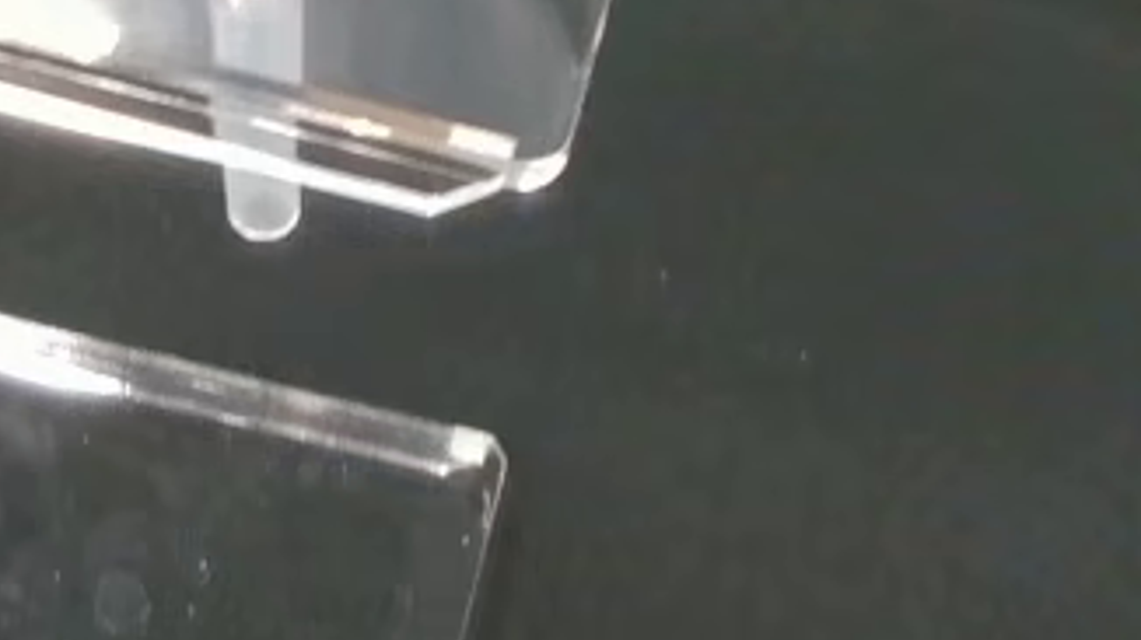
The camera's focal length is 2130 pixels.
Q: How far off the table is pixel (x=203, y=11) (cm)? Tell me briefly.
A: Its height is 18.4 centimetres.
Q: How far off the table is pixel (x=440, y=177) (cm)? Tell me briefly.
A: It's 18.2 centimetres up.
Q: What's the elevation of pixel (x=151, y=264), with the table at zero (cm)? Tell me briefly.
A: It's 0.0 centimetres up.
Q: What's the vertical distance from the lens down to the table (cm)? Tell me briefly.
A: It's 35.0 centimetres up.
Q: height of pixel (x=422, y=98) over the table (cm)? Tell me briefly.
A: It's 18.5 centimetres up.
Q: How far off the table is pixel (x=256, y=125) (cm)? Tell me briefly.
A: Its height is 18.0 centimetres.
